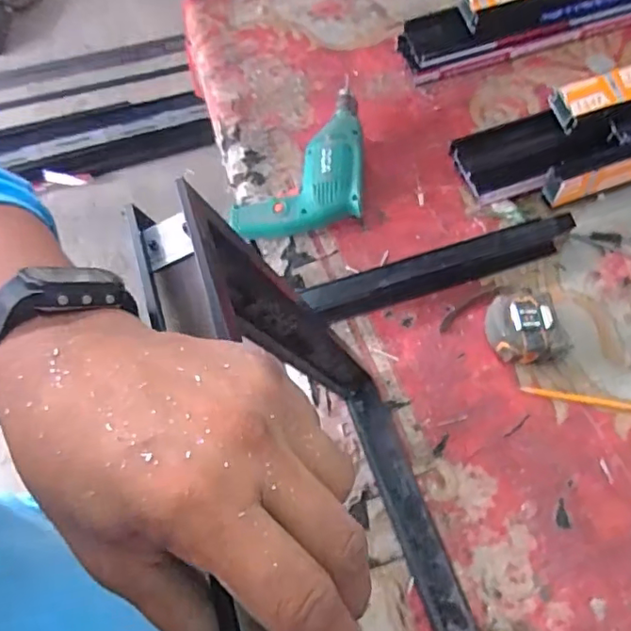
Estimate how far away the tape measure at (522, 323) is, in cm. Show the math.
Opposite edges: (484, 332), (566, 332)
Real size ~ 9.5 cm
Size in pixels = 566 - 484 = 82 px
Focal length ~ 560 px
Distance from the camera = focal length * real size / size in pixels = 560 * 9.5 / 82 = 64.9 cm
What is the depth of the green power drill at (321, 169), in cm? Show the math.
Opposite edges: (356, 98), (237, 233)
Real size ~ 24.7 cm
Size in pixels = sqrt((356 - 237)**2 + (233 - 98)**2) = 180 px
Distance from the camera = focal length * real size / size in pixels = 560 * 24.7 / 180 = 76.8 cm
